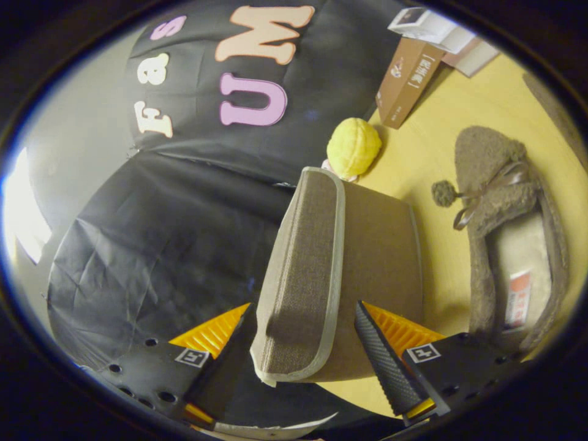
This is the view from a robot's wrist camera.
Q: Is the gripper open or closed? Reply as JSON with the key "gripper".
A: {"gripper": "open"}
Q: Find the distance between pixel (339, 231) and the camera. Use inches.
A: 7.3 in
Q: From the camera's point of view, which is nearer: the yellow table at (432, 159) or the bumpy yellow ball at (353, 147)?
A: the yellow table
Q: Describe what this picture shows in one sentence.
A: A robot gripper with black and orange fingers is positioned around a brown fabric box with pale trim, near a fuzzy slipper, a yellow ball-like object, small boxes and foam-like letters on a black sheet.
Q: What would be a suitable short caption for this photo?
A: A gripper reaches around a brown fabric box beside a fuzzy slipper.
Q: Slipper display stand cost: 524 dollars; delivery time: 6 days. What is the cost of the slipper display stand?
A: 524 dollars
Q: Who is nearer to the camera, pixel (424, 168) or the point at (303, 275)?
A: the point at (303, 275)
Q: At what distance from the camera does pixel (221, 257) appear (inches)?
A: 30.4 in
